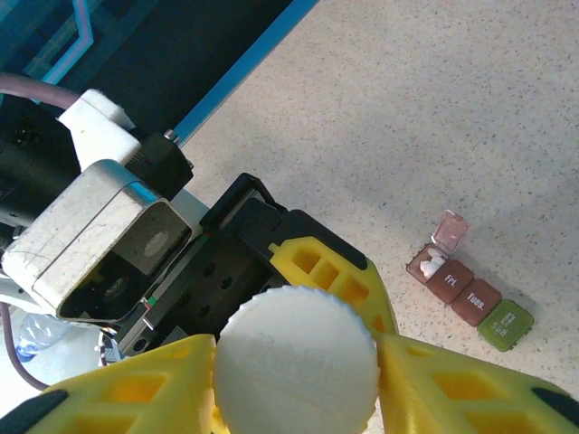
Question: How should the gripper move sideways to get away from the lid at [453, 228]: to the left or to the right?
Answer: Left

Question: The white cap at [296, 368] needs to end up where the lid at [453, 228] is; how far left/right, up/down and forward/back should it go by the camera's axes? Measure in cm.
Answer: Right 15.5 cm, then up 2.7 cm, then forward 25.6 cm

